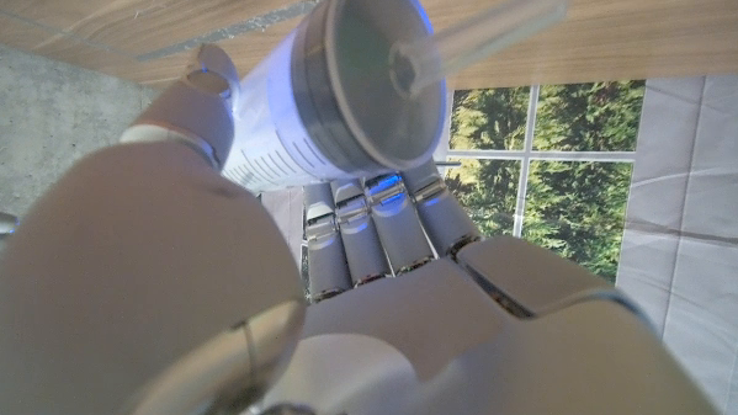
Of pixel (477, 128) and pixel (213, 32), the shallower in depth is pixel (213, 32).
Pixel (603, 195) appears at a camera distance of 36.4 centimeters.
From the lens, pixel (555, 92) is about 39.2 centimeters away.
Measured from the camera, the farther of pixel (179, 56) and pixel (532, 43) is pixel (179, 56).
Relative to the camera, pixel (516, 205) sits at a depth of 41.5 centimeters.
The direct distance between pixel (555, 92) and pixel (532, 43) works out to 13.3 centimeters.
